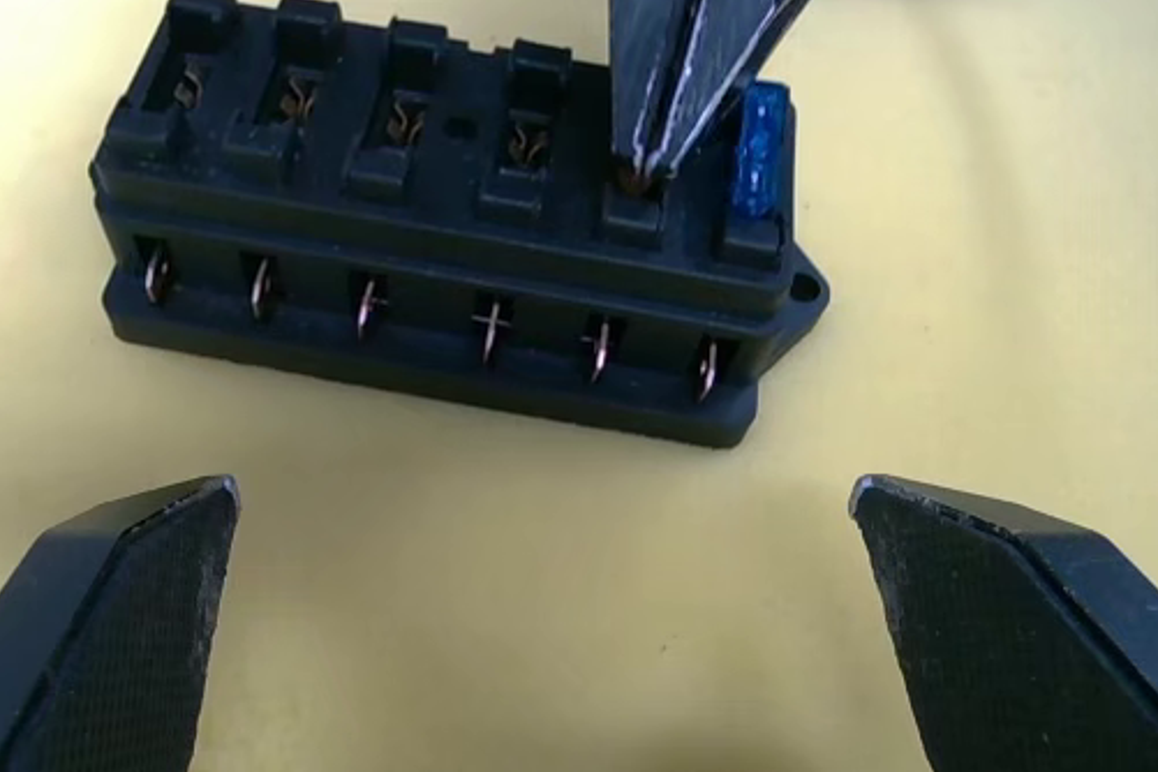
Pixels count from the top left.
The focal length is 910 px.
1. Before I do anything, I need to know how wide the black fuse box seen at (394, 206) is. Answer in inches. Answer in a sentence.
In reality, the black fuse box seen at (394, 206) is 1.9 inches wide.
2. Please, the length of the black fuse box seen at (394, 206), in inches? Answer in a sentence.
Lengthwise, the black fuse box seen at (394, 206) comes in at around 4.0 inches.
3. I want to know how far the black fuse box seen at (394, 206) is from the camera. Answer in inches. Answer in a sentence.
Looking through the camera, the black fuse box seen at (394, 206) is about 4.4 inches away.
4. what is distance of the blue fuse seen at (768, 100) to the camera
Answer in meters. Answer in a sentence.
The distance from the camera to the blue fuse seen at (768, 100) is 0.113 meters.
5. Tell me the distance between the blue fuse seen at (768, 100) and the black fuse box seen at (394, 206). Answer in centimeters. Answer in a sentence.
The blue fuse seen at (768, 100) and the black fuse box seen at (394, 206) are 4.9 centimeters apart.
